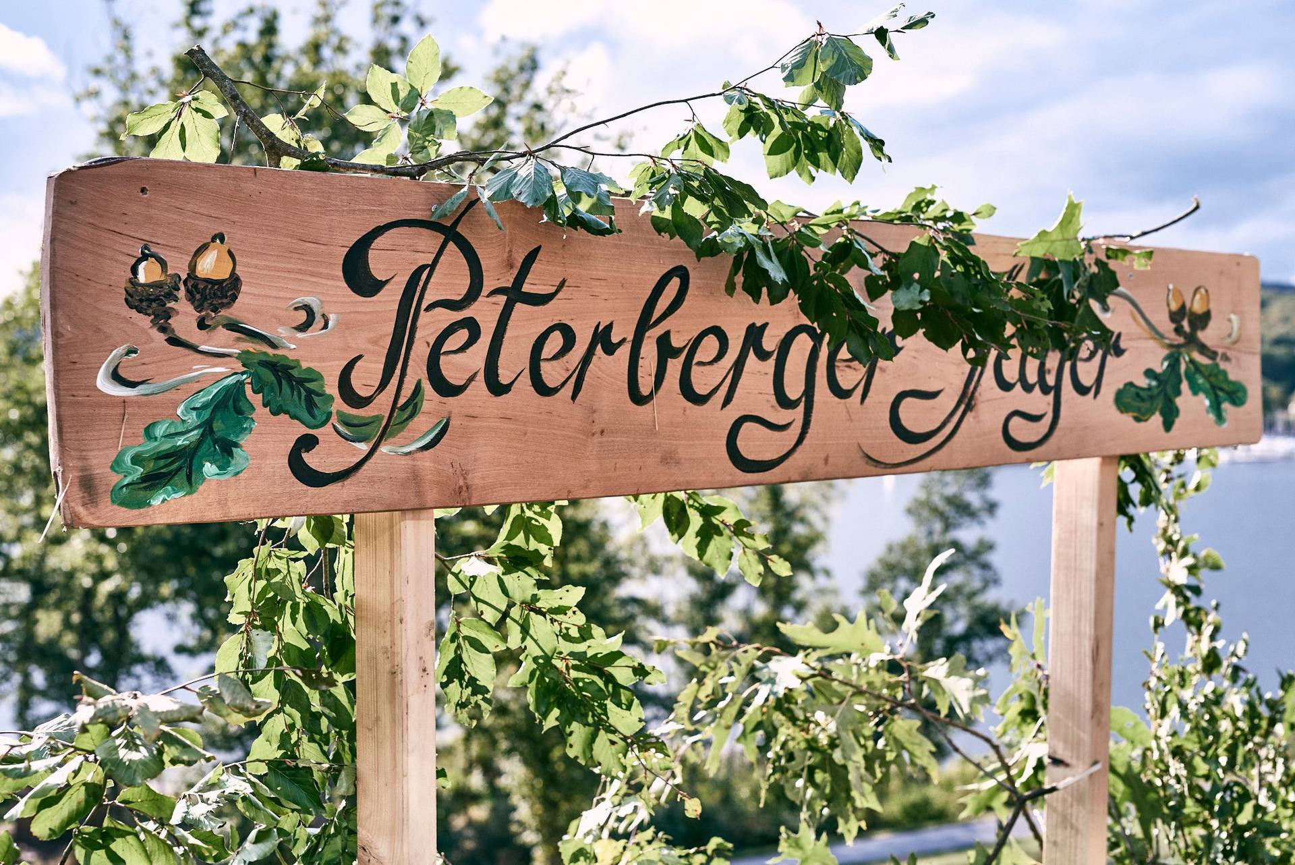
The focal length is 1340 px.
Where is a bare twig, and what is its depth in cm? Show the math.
Pixel: (1148, 229)
Edges: (1085, 242), (1199, 208)
Span in the image = √((1199 − 1085)² + (242 − 208)²) = 119 px
True span ≈ 12.0 cm
Depth = focal length × true span / span in the image = 1340 × 12.0 / 119 = 135.1 cm
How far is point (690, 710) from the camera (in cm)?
160.5
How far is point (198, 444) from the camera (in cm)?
90.2
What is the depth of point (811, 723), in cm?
157.6
